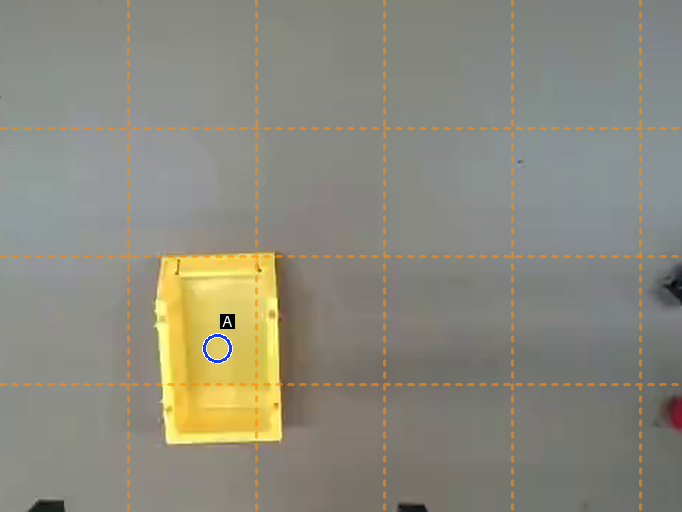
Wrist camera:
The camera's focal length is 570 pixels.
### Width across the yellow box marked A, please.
Roughly 11.5 centimetres

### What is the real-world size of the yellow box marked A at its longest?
Roughly 18.6 centimetres

